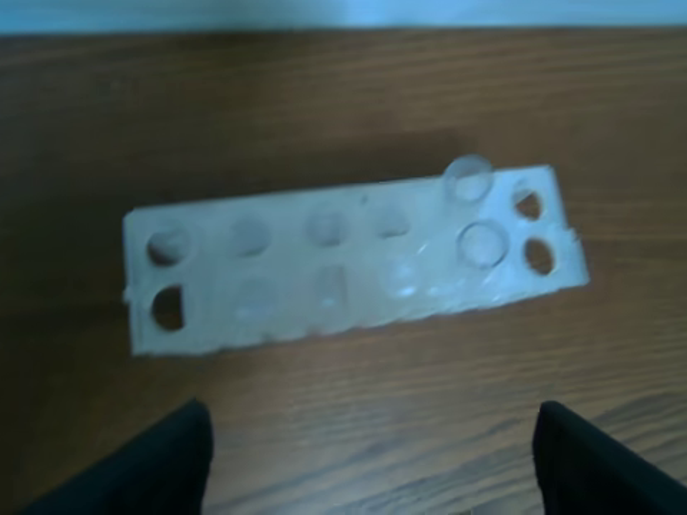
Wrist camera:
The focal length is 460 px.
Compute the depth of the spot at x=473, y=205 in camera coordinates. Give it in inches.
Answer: 7.8 inches
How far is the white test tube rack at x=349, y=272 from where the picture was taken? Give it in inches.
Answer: 7.4 inches
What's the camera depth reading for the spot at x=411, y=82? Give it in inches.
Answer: 12.2 inches
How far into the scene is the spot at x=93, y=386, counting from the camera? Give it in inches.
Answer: 9.9 inches
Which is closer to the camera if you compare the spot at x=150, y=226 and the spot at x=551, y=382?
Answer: The spot at x=150, y=226
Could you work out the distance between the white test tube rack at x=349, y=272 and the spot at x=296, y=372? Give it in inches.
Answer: 3.9 inches
